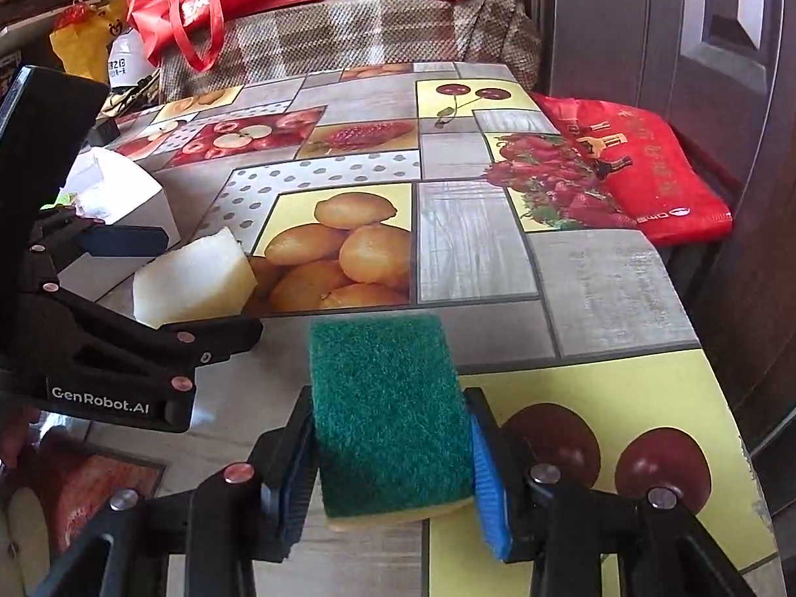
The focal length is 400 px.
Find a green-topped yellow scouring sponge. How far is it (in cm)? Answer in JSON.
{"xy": [391, 417], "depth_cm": 10.1}
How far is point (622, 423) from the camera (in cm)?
12.8
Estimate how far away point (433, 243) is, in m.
0.215
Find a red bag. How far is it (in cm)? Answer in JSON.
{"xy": [633, 150], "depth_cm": 48.0}
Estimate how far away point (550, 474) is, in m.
0.075
